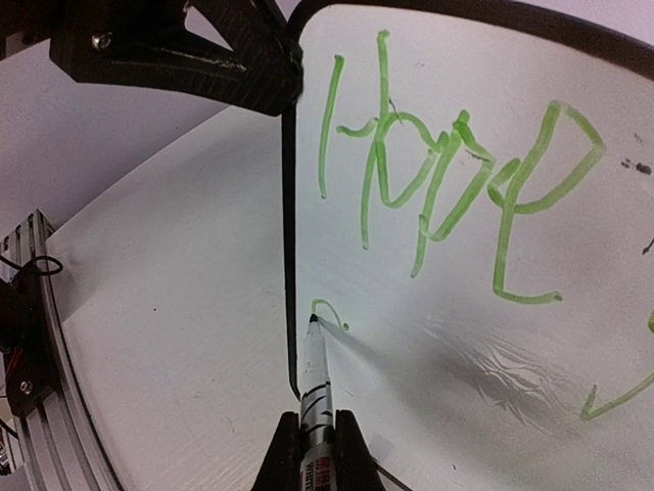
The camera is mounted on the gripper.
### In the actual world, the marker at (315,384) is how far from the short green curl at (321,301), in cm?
3.9cm

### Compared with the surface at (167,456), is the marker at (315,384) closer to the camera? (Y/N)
Y

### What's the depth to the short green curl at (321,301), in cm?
13.9cm

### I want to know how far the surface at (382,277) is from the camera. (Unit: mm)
109mm

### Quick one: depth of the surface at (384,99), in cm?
8.0cm

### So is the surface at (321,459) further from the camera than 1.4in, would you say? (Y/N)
Y

